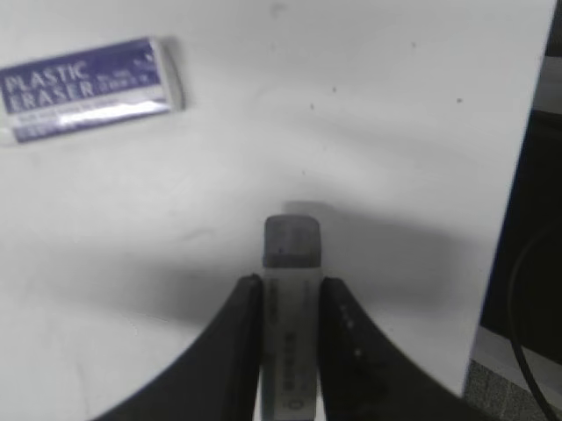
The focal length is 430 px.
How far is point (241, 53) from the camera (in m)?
0.118
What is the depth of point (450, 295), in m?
0.131
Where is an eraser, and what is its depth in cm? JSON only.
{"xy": [126, 81], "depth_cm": 11.3}
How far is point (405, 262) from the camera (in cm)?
12.9
